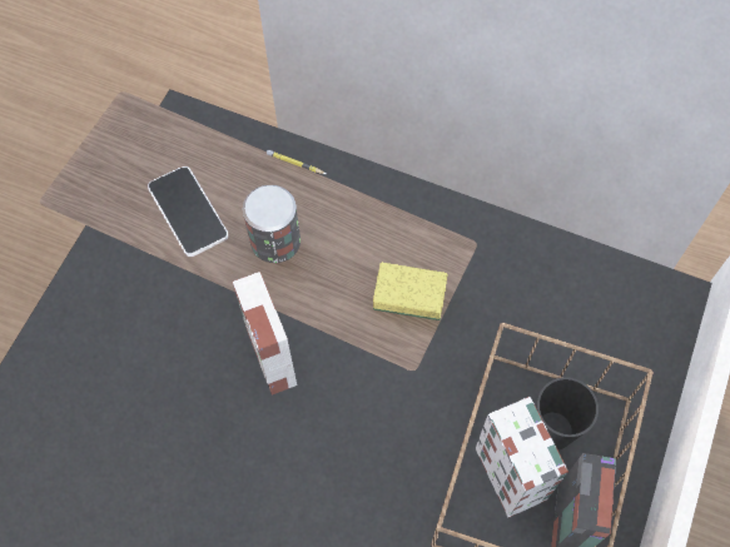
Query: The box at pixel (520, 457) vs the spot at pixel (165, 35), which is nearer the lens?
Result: The box at pixel (520, 457).
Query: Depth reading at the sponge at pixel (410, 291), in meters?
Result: 1.40 m.
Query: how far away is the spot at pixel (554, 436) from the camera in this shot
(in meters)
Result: 1.25 m.
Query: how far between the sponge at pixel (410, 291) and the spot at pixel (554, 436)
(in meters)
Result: 0.30 m.
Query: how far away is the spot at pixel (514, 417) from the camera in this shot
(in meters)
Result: 1.19 m.
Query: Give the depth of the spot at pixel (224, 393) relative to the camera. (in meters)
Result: 1.37 m.
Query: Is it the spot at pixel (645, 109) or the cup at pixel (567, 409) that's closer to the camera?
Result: The cup at pixel (567, 409).
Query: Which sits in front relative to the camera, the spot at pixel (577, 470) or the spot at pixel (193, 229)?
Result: The spot at pixel (577, 470).
